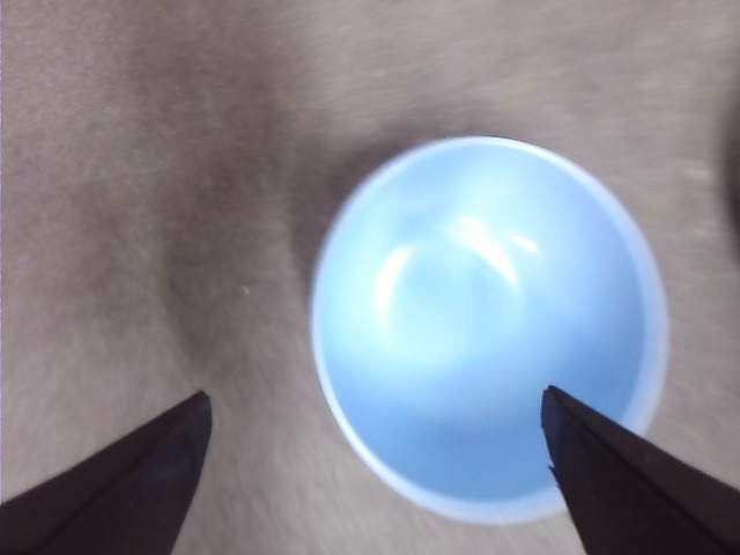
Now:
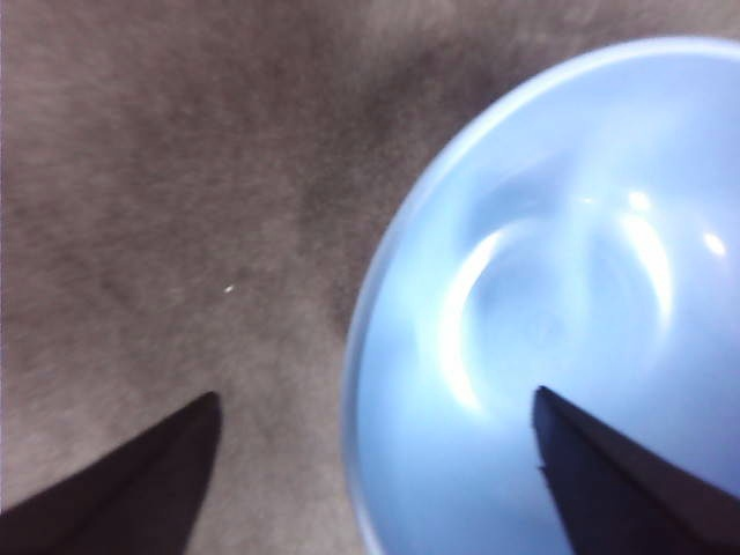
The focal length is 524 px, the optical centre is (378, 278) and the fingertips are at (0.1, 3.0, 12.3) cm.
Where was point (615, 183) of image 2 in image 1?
[472, 216]
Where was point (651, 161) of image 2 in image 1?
[488, 202]
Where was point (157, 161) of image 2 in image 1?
[205, 213]
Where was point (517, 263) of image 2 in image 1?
[420, 266]
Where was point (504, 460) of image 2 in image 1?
[427, 390]
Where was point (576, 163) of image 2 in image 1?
[447, 204]
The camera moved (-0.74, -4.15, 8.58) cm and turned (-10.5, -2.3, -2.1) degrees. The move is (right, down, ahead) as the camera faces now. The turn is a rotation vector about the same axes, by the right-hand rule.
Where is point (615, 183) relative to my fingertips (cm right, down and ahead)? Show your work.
Match in image 1: (472, 216)
Lens distortion: small
Without the rotation = (472, 216) rotated by (10.5, 2.3, 2.1) degrees = (502, 118)
Shift in x = 502 - 615 = -113 px
Pixels from centre = 502 - 378 = 124 px
Depth = (focal length · move right - pixels from centre · move ahead) / shift = (524 · (-0.74) - 124 · 8.58) / (-113) = (-387.76 - 1063.92) / (-113) = -1451.68 / (-113) = 12.8 cm
Right of the camera = (x - centre x) · depth / focal length = (615 - 378) · 12.8 / 524 = 5.8 cm
Down from the camera = (y - centre y) · depth / focal length = (183 - 278) · 12.8 / 524 = -2.3 cm
Offset = (right, down, depth) - fingertips = (5.8, -2.3, 12.8) - (0.1, 3.0, 12.3) = (5.7, -5.3, 0.5) cm
If I closed now, would that point be between the fingertips? no
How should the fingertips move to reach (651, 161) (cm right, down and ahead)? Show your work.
Match in image 1: (488, 202)
Lens distortion: small
Without the rotation = (488, 202) rotated by (10.5, 2.3, 2.1) degrees = (520, 104)
Shift in x = 520 - 651 = -131 px
Pixels from centre = 520 - 378 = 142 px
Depth = (focal length · move right - pixels from centre · move ahead) / shift = (524 · (-0.74) - 142 · 8.58) / (-131) = (-387.76 - 1218.36) / (-131) = -1606.12 / (-131) = 12.3 cm
Right of the camera = (x - centre x) · depth / focal length = (651 - 378) · 12.3 / 524 = 6.4 cm
Down from the camera = (y - centre y) · depth / focal length = (161 - 278) · 12.3 / 524 = -2.7 cm
Offset = (right, down, depth) - fingertips = (6.4, -2.7, 12.3) - (0.1, 3.0, 12.3) = (6.3, -5.7, 0.0) cm
If I closed now, would that point be between the fingertips? no
